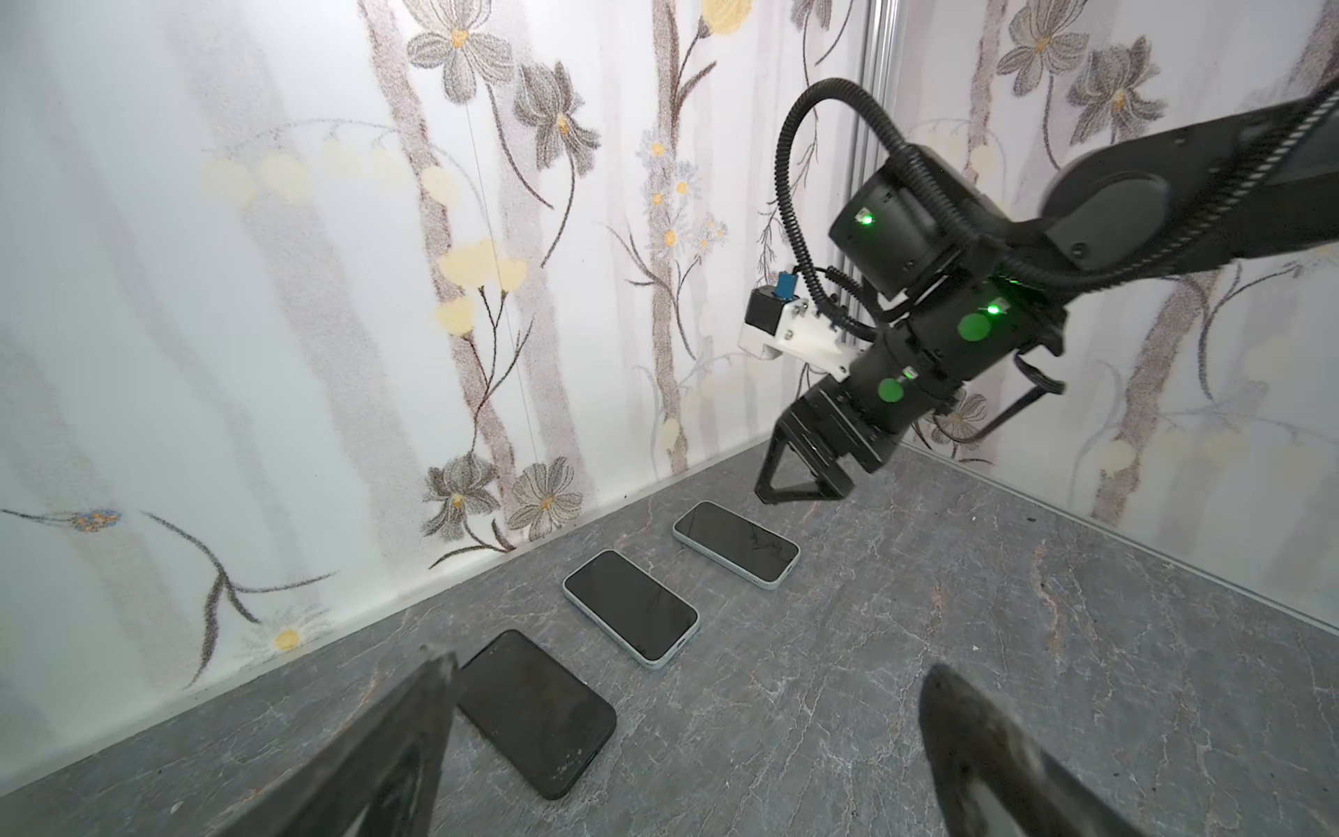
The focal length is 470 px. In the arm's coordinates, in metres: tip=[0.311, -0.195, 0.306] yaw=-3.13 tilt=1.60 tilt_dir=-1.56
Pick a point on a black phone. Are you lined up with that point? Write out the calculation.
Black phone: pixel (535, 713)
Going straight down, the gripper lands: below the image
Offset right in the image ≈ -0.131 m
Offset up in the image ≈ 0.194 m
Image right, in the arm's axes = (cos(yaw), sin(yaw)) = (cos(-3.13), sin(-3.13)) = (-1.000, -0.012)
Image up, in the arm's axes = (-sin(yaw), cos(yaw)) = (0.012, -1.000)
Move = offset right × image right + offset up × image up = -0.131 × (-1.000, -0.012) + 0.194 × (0.012, -1.000) = (0.133, -0.192) m
Goal = tip + move = (0.311, -0.195) + (0.133, -0.192) = (0.444, -0.387) m
Distance to move = √(0.133² + (-0.192)²) = 0.234 m
Lined up (within 0.02 m)? 0.234 ≥ 0.02, so no
